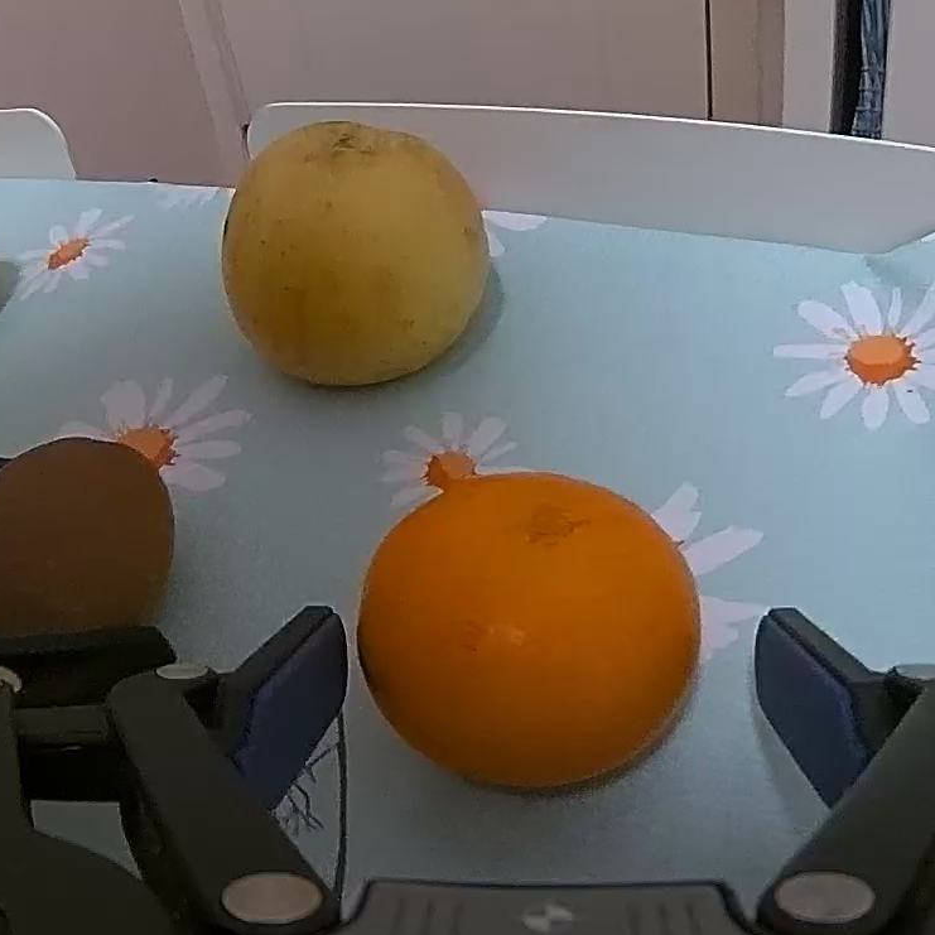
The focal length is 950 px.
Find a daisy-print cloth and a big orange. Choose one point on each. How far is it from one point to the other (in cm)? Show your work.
Daisy-print cloth: pixel (885, 449), depth ≈ 21.4 cm
Big orange: pixel (528, 626), depth ≈ 13.6 cm
Offset in the image plane ≈ 8.6 cm
Depth offset = 21.4 - 13.6 = 7.8 cm
Total distance = √(offset in the image plane² + depth offset²) = √(8.6² + 7.8²) = 11.6 cm
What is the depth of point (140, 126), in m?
1.321
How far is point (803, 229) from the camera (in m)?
0.269
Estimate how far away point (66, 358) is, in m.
0.277
